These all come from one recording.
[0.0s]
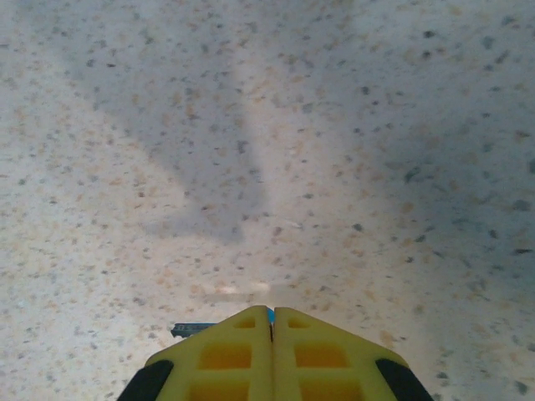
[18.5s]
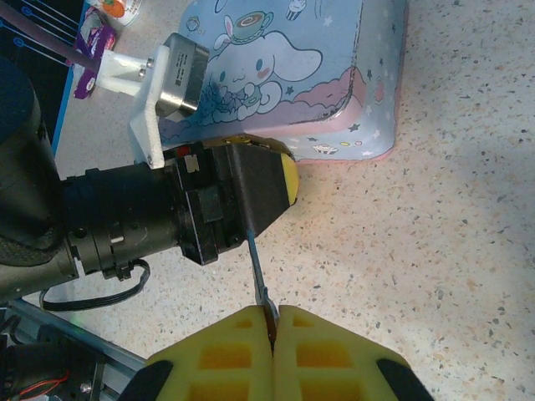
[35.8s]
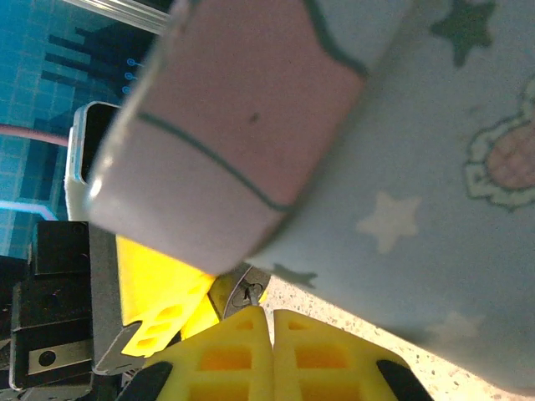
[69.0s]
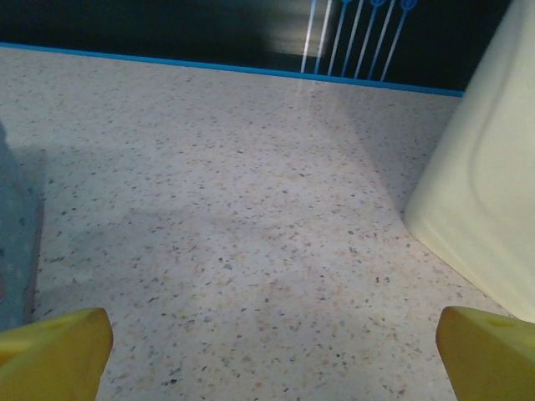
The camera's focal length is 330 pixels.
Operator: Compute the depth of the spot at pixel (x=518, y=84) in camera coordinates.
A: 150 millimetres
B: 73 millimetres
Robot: A
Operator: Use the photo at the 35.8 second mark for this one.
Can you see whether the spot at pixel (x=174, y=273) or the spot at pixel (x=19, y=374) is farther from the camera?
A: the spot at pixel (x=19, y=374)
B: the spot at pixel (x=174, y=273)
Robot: A
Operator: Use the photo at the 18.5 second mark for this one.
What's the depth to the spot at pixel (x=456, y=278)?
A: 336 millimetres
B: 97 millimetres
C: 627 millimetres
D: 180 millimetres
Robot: D
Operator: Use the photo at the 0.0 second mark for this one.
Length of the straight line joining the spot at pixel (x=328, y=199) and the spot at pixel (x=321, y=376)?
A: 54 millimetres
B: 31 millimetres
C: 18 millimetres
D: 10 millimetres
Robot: A
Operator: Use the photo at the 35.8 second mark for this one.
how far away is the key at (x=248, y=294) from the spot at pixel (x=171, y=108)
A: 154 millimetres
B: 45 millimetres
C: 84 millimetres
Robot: C
